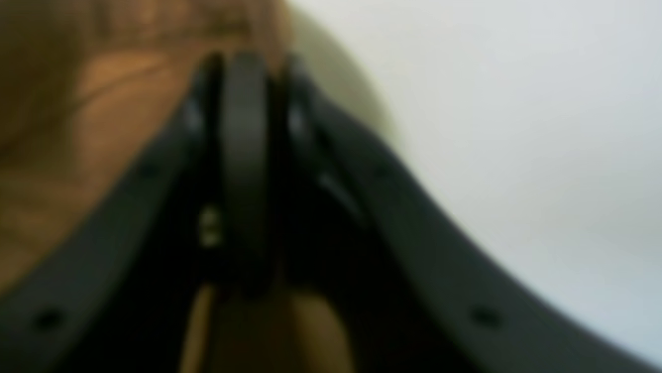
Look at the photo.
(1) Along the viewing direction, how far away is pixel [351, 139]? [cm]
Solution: 9.1
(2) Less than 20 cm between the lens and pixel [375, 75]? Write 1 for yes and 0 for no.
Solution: 1
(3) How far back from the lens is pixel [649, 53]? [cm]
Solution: 12.5
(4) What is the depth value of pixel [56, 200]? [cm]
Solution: 12.2
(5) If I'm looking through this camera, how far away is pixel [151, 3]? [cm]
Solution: 11.6
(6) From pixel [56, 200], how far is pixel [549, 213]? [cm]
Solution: 11.2
